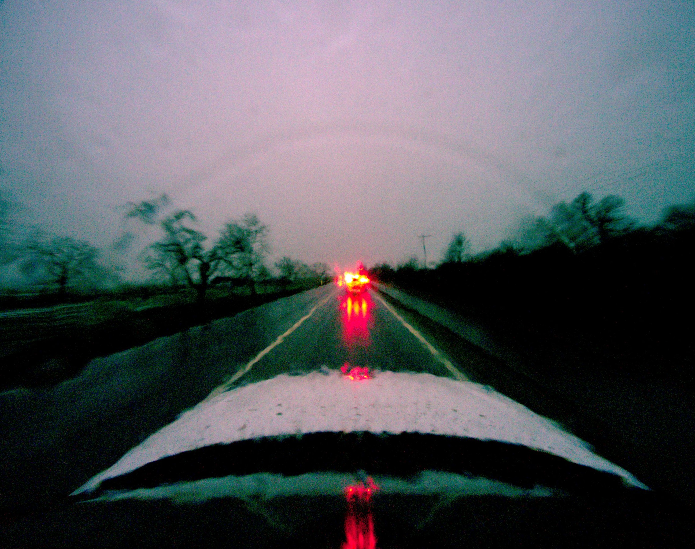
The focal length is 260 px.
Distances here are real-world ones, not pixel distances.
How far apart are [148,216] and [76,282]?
2981cm

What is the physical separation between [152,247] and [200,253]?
13.2 ft

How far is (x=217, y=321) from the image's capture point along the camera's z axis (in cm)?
982

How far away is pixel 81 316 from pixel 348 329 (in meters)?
24.9

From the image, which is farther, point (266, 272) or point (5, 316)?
point (266, 272)

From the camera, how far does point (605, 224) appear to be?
4962 centimetres

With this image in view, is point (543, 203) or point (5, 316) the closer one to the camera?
point (543, 203)

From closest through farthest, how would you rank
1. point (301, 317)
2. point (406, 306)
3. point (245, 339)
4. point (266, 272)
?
point (245, 339) → point (301, 317) → point (406, 306) → point (266, 272)

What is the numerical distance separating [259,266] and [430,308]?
107 feet

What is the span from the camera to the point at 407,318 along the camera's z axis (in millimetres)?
9538

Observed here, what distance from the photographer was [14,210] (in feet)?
55.6

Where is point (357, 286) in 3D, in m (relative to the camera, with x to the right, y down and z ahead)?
(0.40, 1.16, 21.90)

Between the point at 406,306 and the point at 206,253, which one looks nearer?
the point at 406,306

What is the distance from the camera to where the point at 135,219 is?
73.2ft

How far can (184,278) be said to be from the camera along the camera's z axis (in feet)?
79.2

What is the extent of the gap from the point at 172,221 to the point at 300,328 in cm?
2284

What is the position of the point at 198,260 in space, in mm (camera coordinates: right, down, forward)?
(-15085, -1199, 25516)

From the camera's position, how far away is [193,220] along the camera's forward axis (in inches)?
942

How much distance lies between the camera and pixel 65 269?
37.4 meters

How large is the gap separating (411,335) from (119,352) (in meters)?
6.93

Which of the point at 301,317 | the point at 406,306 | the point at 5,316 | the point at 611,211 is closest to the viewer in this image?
the point at 301,317

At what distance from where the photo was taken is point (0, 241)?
16618 millimetres

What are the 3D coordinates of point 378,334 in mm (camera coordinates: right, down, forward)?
(667, 1565, 6738)
